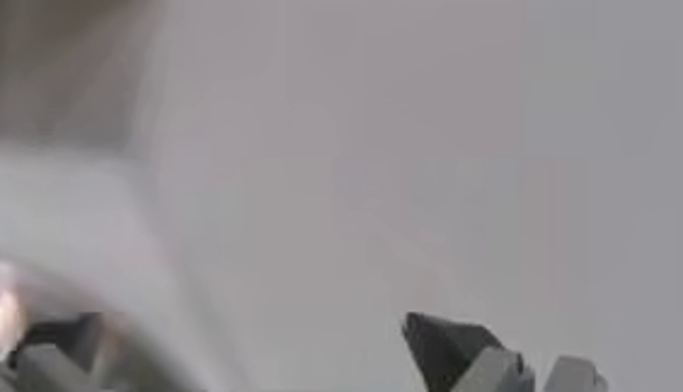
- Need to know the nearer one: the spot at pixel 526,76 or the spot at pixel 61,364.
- the spot at pixel 61,364
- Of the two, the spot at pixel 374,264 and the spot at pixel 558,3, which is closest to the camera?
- the spot at pixel 558,3
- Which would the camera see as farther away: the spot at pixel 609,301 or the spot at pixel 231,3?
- the spot at pixel 231,3
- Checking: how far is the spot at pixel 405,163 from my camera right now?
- 58.9 cm
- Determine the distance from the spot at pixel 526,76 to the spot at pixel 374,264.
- 19.2 cm
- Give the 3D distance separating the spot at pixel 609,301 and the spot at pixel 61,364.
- 34.6 cm
